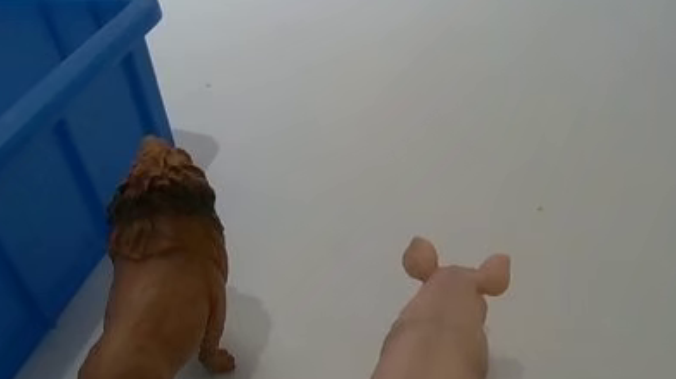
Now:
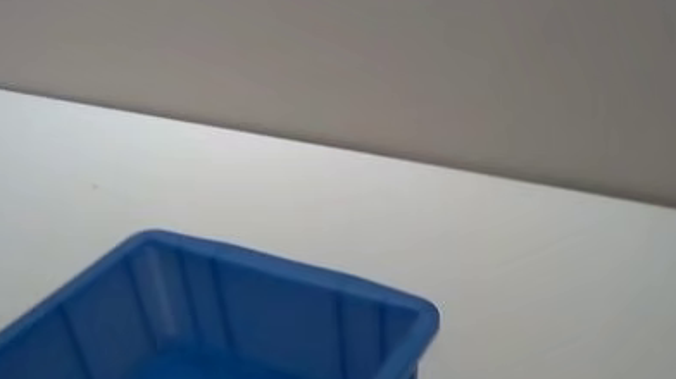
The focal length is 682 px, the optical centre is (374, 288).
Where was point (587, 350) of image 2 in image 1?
[374, 67]
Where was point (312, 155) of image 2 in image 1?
out of view
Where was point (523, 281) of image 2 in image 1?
[309, 17]
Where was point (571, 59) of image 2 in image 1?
out of view
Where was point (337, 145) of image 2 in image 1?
out of view
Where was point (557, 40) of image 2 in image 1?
out of view
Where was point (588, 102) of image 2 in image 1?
out of view
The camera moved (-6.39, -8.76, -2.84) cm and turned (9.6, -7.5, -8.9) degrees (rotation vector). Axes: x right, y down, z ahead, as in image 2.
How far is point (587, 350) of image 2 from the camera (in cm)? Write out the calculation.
In image 1: (374, 67)
Lens distortion: small
Without the rotation = (374, 67) rotated by (-9.6, 7.5, 8.9) degrees = (487, 195)
Disparity in y = 195 - 350 = -155 px
Pixels from centre = 195 - 288 = -93 px
Depth = (focal length * move down - pixels from centre * move ahead) / disparity = (682 * (-8.76) - (-93) * (-2.84)) / (-155) = (-5974.32 - 264.12) / (-155) = -6238.44 / (-155) = 40.2 cm
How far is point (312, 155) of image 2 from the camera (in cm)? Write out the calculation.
In image 1: out of view, so can't triangulate
Depth: about 61.2 cm
